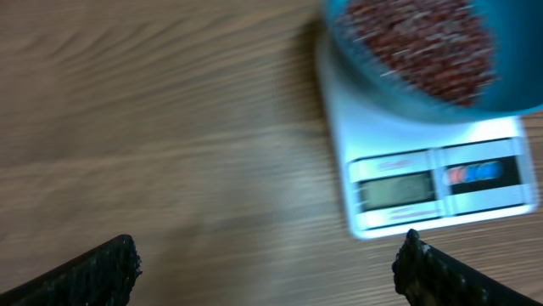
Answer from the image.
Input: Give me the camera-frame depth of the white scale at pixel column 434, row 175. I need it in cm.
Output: I'd estimate 22.1 cm.
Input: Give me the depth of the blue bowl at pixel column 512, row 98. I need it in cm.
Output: I'd estimate 17.7 cm.
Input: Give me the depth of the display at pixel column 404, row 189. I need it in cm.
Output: I'd estimate 21.9 cm.
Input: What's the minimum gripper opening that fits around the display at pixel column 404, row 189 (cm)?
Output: Around 2.2 cm across.
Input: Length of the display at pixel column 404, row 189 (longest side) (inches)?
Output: 2.3 in or so.
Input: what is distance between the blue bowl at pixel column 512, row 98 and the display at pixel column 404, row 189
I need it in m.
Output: I get 0.092 m.
